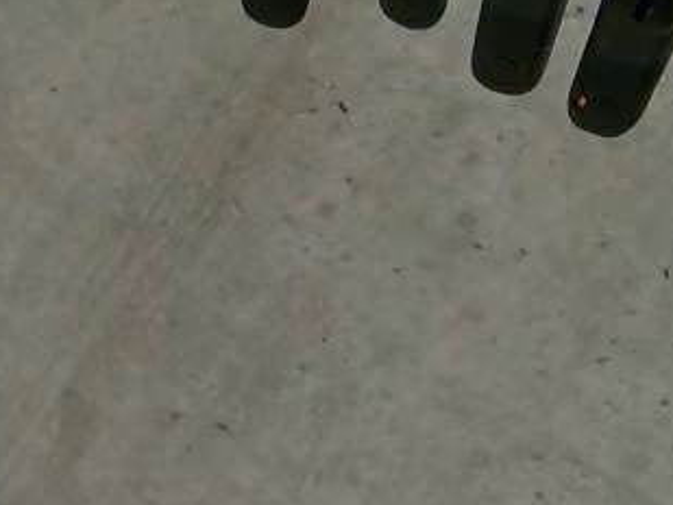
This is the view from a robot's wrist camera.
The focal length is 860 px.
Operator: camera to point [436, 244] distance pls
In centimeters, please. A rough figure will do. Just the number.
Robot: 65
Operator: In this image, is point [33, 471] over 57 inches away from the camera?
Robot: No.
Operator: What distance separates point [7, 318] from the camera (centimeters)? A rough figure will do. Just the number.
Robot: 68
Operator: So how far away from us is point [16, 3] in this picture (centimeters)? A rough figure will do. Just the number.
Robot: 71
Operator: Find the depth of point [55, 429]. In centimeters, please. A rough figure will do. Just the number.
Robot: 67
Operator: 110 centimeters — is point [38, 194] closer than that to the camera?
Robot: Yes.
